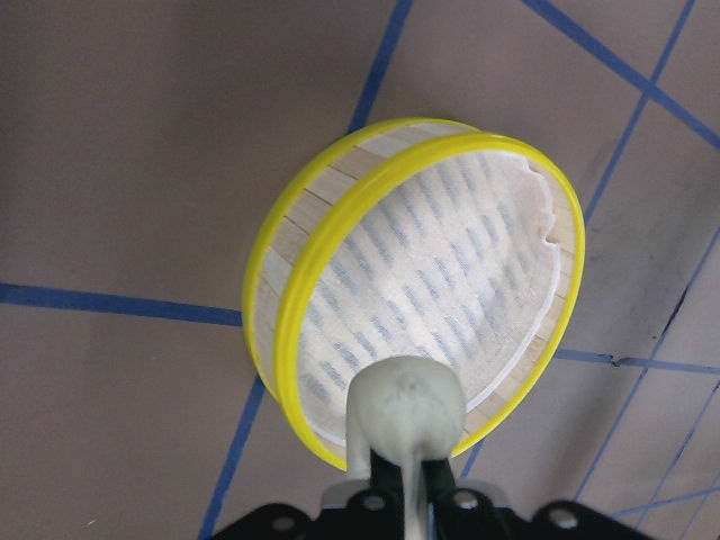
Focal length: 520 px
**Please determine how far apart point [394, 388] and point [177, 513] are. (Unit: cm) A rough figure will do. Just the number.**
26

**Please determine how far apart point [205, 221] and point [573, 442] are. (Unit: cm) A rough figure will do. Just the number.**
49

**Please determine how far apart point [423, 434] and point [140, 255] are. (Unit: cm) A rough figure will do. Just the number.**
19

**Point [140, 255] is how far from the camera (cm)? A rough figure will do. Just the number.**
26

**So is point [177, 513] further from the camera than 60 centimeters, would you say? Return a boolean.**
false

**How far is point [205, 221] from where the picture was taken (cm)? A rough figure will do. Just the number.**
28

